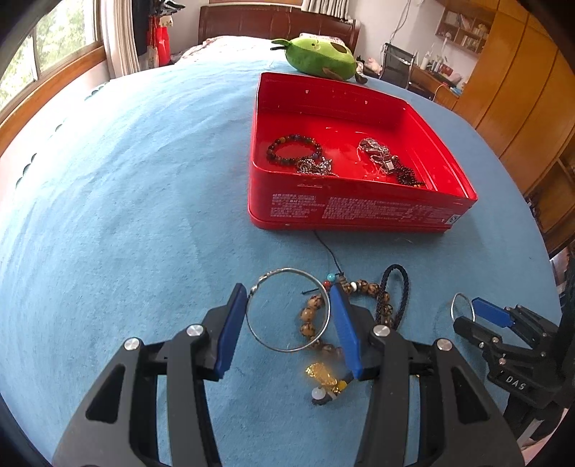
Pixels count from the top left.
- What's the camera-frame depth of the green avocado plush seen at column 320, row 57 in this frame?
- 385 millimetres
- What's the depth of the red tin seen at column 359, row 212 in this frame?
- 185 millimetres
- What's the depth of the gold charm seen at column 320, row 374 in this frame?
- 139 millimetres
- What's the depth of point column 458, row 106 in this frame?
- 1355 millimetres
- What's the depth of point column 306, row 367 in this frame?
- 144 millimetres
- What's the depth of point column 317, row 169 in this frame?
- 244 millimetres
